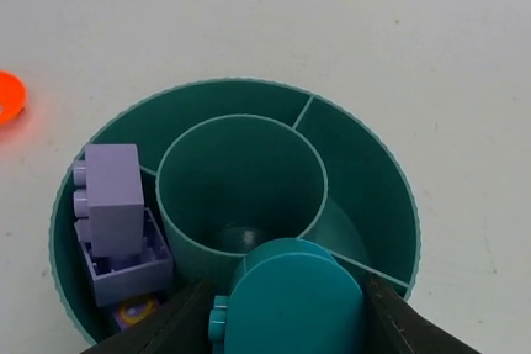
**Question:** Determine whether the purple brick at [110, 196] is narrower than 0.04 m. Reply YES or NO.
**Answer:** YES

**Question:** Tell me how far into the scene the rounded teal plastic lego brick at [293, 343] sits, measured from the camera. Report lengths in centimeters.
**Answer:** Its depth is about 13.0 cm.

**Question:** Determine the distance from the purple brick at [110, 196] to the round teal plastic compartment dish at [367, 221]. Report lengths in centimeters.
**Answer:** About 12.3 cm apart.

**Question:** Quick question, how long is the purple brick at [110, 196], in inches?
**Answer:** My estimate is 1.7 in.

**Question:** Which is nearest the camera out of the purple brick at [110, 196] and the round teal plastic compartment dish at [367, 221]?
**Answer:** The purple brick, I think.

